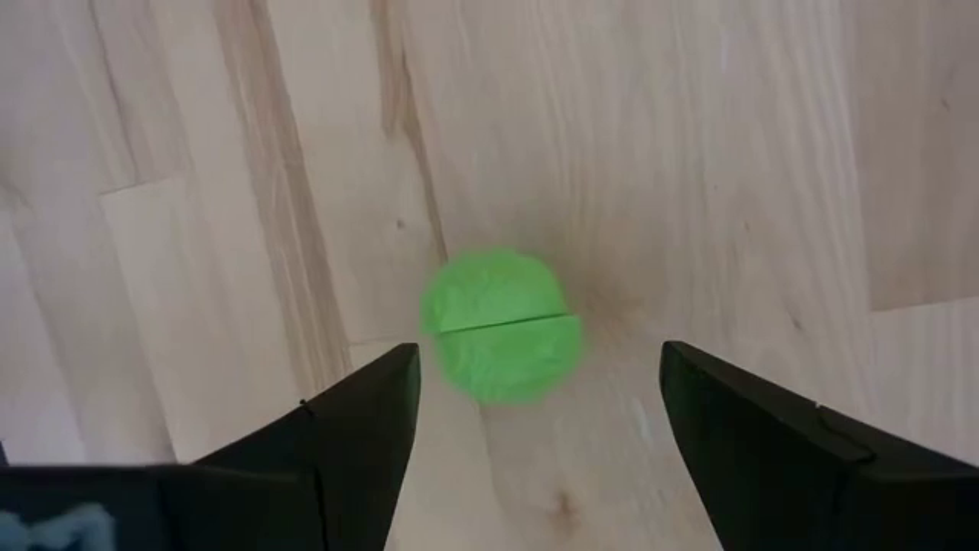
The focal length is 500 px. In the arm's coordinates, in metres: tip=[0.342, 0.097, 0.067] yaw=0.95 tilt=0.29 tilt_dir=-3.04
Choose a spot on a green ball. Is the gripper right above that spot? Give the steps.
Green ball: at (505, 328)
Going straight down, the gripper lands at: (550, 325)
Offset right in the picture: about -0.013 m
Offset up in the picture: about -0.002 m
Picture right, in the arm's axes = (cos(yaw), sin(yaw)) = (cos(0.95), sin(0.95)) = (0.582, 0.813)
Picture up, in the arm's axes = (-sin(yaw), cos(yaw)) = (-0.813, 0.582)
Move = offset right * picture right + offset up * picture up = -0.013 * (0.582, 0.813) + (-0.002) * (-0.813, 0.582) = (-0.006, -0.012) m
New position = tip + move = (0.342, 0.097) + (-0.006, -0.012) = (0.336, 0.085) m
Length of the move = sqrt((-0.006)^2 + (-0.012)^2) = 0.013 m
Lined up (within 0.02 m)? 0.013 < 0.02, so yes
